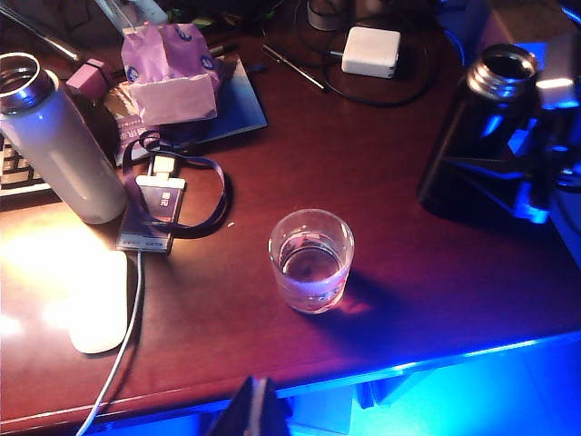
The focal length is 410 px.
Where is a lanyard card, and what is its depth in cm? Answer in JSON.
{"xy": [152, 211], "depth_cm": 50.4}
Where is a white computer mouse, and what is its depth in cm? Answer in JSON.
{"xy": [98, 305], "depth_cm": 44.2}
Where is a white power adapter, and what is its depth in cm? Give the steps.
Position in the image: (369, 51)
Edges: (344, 48), (397, 56)
Apparent span = √((397 - 344)² + (56 - 48)²) = 54 px
True span ≈ 7.8 cm
Depth = focal length × true span / apparent span = 410 × 7.8 / 54 = 59.2 cm
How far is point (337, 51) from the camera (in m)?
0.638
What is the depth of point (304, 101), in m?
0.601
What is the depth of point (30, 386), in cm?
40.9
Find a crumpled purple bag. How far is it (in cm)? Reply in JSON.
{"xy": [172, 68], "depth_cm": 50.7}
